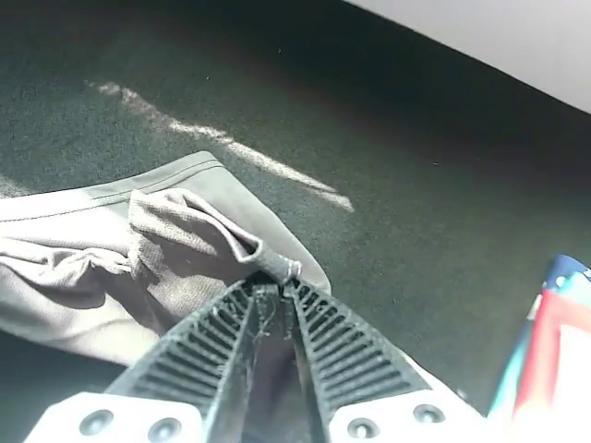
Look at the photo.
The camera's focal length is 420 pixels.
| far object point (214, 403) vs point (50, 86) | point (50, 86) |
| depth to point (319, 65) (inches) | 15.2 |
| point (287, 188)-point (286, 277) closer to camera | point (286, 277) |
| straight-line distance point (367, 233) to point (214, 403) (inches) | 10.9 |
